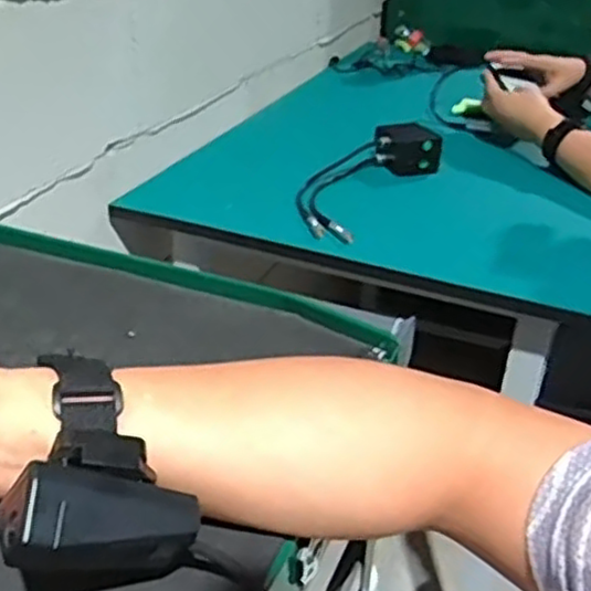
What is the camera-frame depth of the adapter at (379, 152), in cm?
100.1
